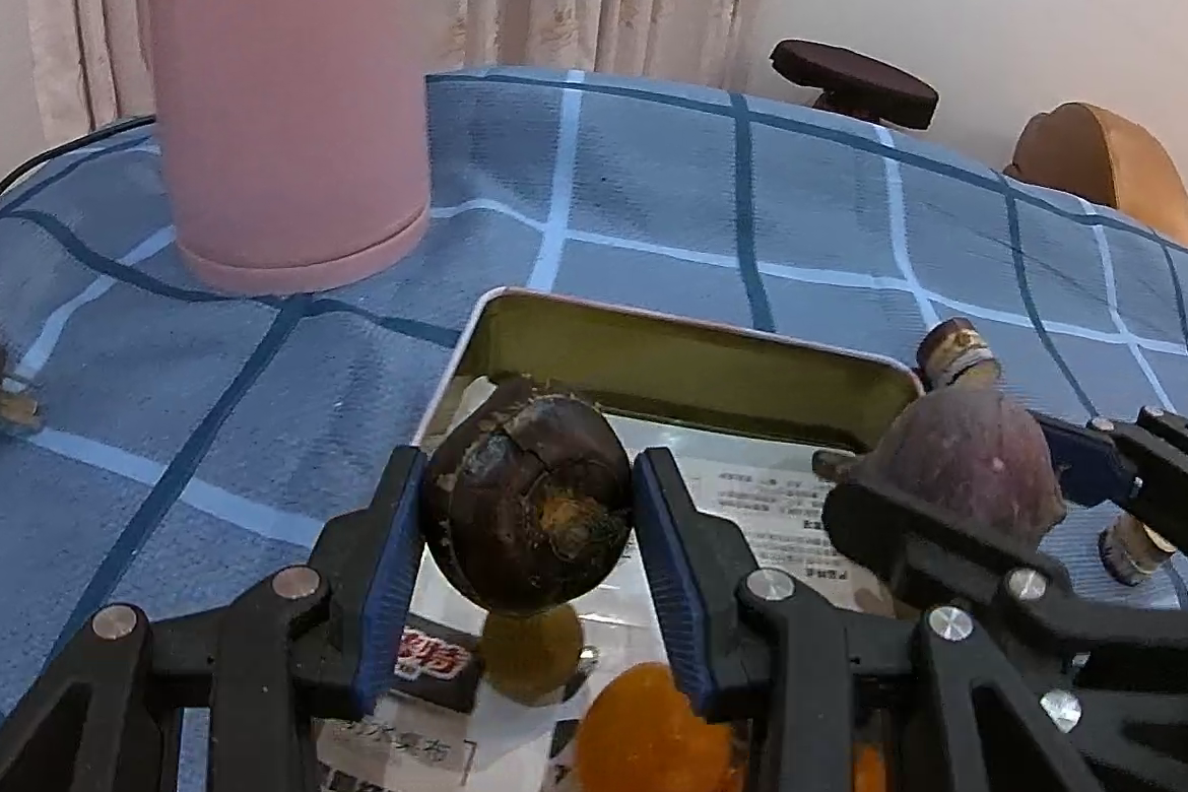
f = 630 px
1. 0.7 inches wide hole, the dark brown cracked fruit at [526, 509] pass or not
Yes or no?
no
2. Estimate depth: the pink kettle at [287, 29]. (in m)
The pink kettle at [287, 29] sits about 0.209 metres away.
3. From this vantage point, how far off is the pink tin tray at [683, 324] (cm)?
The depth is 19.4 centimetres.
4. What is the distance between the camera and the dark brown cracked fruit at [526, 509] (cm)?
Around 10.1 centimetres.
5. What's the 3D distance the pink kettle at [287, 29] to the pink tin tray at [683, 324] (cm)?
About 18.0 centimetres, straight-line.
